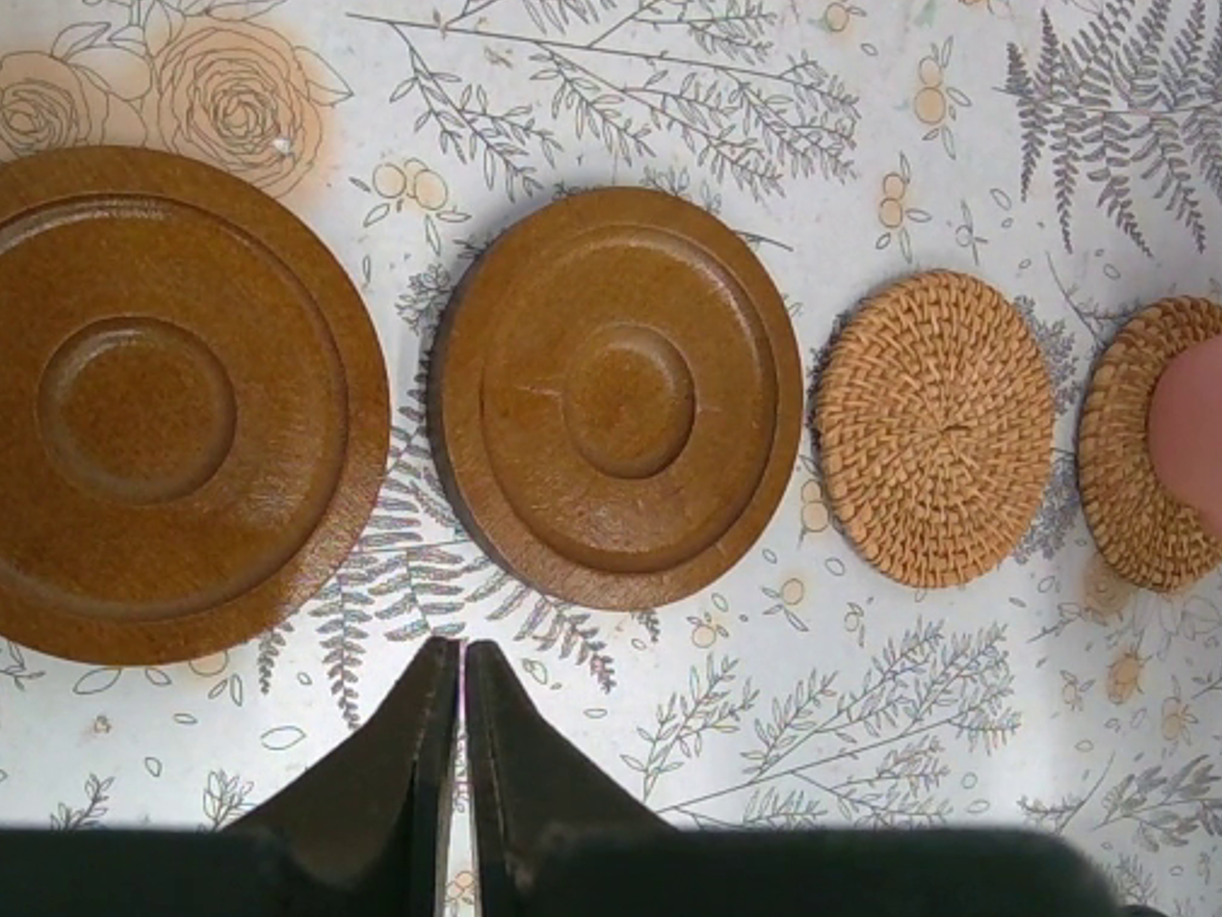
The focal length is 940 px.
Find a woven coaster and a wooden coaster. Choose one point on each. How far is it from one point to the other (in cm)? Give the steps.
Woven coaster: at (935, 390), depth ≈ 29.2 cm
Wooden coaster: at (117, 385), depth ≈ 20.0 cm
Gap in the image plane ≈ 22.0 cm
Depth gap = 29.2 − 20.0 = 9.2 cm
Distance = √(gap in the image plane² + depth gap²) = √(22.0² + 9.2²) = 23.8 cm
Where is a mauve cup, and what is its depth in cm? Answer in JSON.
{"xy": [1196, 429], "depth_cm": 31.1}
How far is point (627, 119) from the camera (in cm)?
24.8
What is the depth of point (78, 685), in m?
0.209
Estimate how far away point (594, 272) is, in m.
0.239
